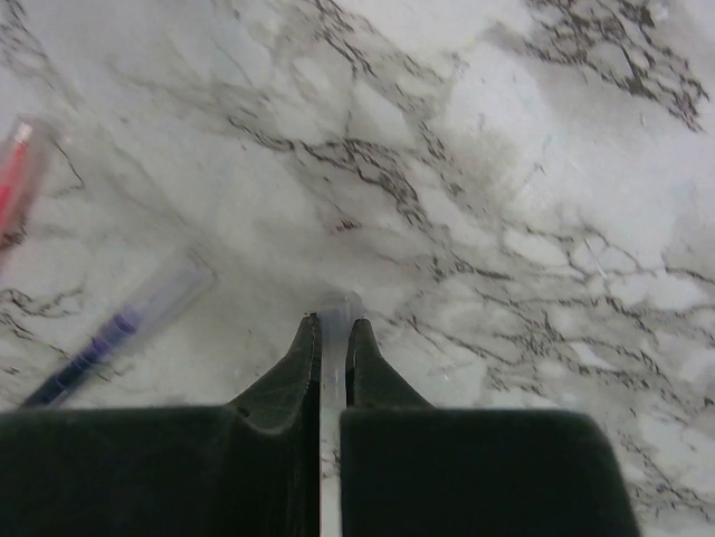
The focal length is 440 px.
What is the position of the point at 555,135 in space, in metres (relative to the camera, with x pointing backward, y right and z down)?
(-0.135, 0.061, -0.042)

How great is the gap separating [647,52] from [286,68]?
107mm

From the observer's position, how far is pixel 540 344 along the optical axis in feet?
0.520

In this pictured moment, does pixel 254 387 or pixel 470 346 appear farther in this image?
pixel 470 346

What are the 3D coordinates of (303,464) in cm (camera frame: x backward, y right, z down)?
(-6.0, -0.8, 2.7)

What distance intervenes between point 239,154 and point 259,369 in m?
0.075

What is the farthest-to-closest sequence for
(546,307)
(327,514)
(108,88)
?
(546,307), (108,88), (327,514)

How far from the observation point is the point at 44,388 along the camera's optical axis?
15.4 cm

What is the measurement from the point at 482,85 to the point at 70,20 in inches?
4.64

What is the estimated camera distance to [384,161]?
0.136 m

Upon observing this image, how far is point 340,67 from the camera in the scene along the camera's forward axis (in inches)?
4.99

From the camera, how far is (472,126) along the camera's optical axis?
0.133 metres

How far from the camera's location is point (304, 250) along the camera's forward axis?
0.472ft

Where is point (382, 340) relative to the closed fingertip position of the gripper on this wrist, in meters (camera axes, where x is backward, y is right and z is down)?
(-0.007, 0.013, 0.005)

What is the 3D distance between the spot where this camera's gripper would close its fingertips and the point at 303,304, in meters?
0.016

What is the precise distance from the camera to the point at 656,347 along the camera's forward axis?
16.1 centimetres

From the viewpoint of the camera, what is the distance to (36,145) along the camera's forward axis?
5.12 inches

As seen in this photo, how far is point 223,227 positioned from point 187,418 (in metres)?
0.115

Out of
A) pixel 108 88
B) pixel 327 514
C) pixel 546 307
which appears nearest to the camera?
pixel 327 514

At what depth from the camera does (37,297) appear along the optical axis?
0.146 m

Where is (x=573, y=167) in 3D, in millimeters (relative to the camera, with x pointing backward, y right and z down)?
(-139, 68, -33)

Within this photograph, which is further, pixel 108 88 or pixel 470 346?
pixel 470 346

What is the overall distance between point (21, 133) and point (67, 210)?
0.025 m

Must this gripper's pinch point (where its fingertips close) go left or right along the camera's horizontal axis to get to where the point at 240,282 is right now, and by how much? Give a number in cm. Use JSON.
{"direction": "left", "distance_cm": 3.4}

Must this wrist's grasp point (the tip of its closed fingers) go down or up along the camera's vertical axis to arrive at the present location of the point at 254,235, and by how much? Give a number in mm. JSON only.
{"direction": "up", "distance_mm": 31}

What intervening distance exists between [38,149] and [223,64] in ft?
0.205

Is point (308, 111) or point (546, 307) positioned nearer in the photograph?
point (308, 111)
